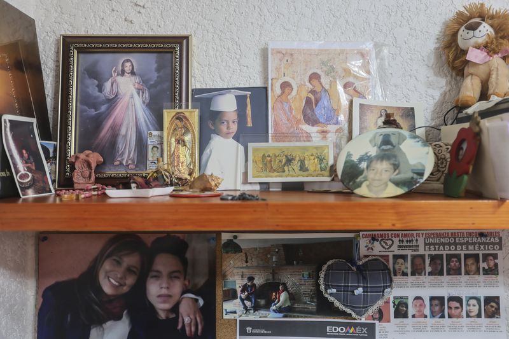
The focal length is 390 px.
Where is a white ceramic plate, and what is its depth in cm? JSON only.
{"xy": [139, 192], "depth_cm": 57.1}
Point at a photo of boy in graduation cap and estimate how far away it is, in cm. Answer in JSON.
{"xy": [230, 132], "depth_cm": 67.0}
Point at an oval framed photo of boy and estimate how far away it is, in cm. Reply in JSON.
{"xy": [385, 163], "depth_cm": 54.6}
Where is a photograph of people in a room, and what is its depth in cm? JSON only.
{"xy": [278, 274], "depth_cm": 66.1}
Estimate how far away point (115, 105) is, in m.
0.672
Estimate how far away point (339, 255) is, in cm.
66.2
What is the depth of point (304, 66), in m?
0.677
